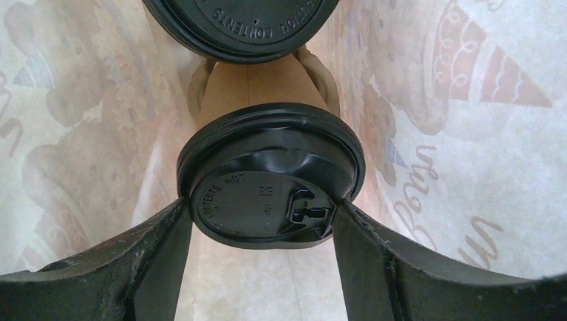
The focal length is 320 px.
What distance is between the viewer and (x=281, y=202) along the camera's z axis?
135 millimetres

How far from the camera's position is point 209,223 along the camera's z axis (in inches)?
5.49

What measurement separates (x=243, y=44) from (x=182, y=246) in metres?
0.086

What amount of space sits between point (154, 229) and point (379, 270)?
6.9 cm

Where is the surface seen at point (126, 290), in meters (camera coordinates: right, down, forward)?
(-0.038, 0.031, 0.076)

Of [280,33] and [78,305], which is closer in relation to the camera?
[78,305]

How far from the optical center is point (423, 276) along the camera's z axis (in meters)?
0.066

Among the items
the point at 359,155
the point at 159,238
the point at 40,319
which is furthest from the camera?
the point at 359,155

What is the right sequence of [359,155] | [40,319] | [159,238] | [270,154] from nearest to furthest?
1. [40,319]
2. [159,238]
3. [270,154]
4. [359,155]

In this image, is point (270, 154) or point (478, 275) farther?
point (270, 154)

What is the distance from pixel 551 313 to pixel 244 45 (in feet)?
0.407

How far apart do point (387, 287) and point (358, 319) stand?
0.035 m

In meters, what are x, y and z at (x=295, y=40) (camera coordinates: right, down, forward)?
(0.005, -0.053, 0.143)

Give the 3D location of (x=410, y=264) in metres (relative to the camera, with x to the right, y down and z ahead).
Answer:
(0.030, 0.024, 0.076)

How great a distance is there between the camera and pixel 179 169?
0.134m

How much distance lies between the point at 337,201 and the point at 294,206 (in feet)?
0.061

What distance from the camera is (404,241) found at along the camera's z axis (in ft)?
0.313

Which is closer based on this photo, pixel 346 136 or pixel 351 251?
pixel 351 251

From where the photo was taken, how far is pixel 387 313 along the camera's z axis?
8.3 centimetres

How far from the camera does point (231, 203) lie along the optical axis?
13.4 centimetres

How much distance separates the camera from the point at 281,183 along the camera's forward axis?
0.129 metres

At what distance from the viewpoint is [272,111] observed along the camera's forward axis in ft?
0.416

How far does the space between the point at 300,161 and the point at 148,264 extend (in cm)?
6.5
